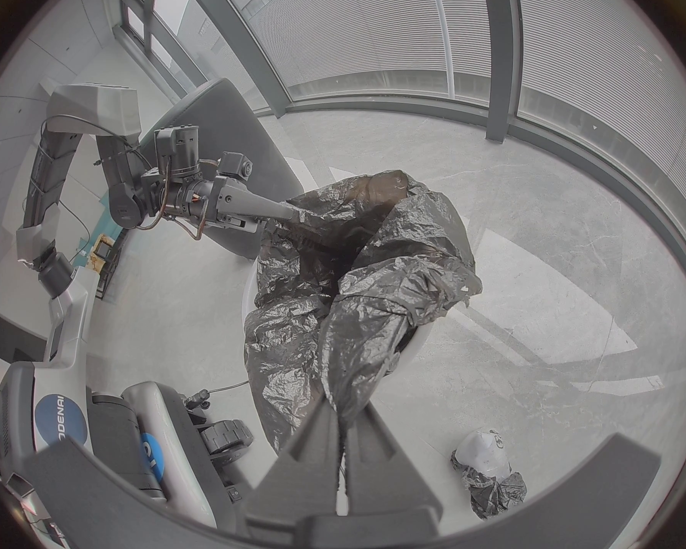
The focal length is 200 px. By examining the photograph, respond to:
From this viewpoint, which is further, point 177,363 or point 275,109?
point 275,109

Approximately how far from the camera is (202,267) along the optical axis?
781 mm

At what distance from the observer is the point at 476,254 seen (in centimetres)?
37.2

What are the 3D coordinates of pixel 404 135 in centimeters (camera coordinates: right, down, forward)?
(22.5, -50.7, 62.4)

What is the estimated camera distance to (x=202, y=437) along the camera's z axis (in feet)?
0.958

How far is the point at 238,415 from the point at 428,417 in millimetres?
489

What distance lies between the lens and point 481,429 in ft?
0.804

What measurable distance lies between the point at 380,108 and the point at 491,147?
555 mm

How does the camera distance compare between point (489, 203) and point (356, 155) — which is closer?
point (489, 203)

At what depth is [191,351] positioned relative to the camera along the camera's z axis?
61.1 centimetres

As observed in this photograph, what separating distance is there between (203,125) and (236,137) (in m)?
0.064

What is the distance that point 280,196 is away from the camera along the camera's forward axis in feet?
1.432

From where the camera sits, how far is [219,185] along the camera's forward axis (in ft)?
0.553

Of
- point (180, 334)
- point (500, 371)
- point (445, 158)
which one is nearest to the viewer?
point (500, 371)

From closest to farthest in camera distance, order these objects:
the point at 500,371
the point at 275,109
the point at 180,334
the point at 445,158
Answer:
the point at 500,371, the point at 445,158, the point at 180,334, the point at 275,109

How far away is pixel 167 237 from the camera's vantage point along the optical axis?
1.207 meters

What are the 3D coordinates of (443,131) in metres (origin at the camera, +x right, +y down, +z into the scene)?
(0.358, -0.506, 0.570)

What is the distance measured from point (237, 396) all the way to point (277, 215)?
0.539 m

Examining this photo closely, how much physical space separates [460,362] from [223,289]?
0.745 metres

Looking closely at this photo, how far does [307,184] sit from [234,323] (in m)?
0.543

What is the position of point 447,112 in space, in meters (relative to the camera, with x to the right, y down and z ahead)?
(0.397, -0.614, 0.575)

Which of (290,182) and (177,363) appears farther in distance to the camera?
(177,363)

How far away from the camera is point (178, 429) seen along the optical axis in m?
0.244
